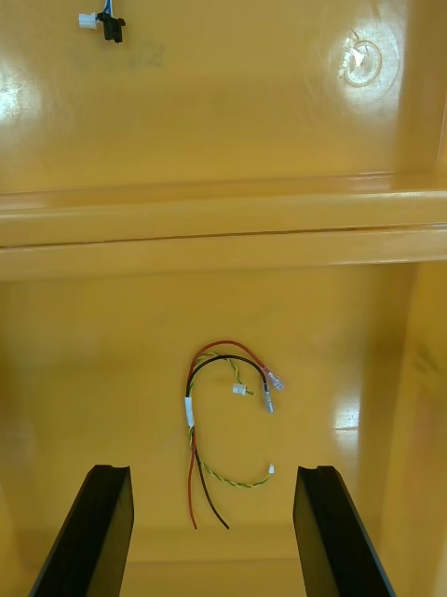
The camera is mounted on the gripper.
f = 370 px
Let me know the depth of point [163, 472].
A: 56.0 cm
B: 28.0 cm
B
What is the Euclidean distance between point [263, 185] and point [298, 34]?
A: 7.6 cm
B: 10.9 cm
A
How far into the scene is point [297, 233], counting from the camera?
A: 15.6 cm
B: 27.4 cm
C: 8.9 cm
A
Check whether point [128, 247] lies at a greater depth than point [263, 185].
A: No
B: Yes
A
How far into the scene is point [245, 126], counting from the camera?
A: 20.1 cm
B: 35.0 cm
A
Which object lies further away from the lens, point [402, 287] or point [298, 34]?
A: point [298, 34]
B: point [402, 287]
B
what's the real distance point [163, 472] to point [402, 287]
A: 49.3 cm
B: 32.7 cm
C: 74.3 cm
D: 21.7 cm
D
